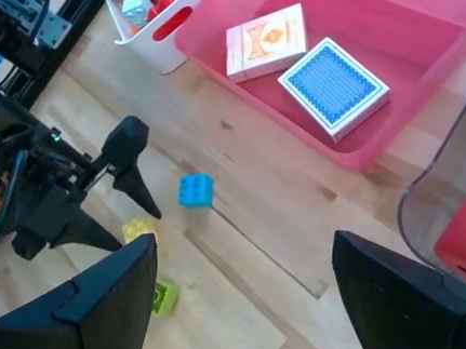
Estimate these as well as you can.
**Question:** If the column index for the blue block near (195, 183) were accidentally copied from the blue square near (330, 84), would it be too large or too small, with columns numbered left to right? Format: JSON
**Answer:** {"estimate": "too large"}

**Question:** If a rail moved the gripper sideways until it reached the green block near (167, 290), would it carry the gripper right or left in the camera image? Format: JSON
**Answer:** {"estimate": "left"}

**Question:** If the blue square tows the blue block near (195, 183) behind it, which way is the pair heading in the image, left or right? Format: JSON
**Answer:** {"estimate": "right"}

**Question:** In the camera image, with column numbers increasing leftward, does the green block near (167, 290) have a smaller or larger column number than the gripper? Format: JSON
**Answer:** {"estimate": "larger"}

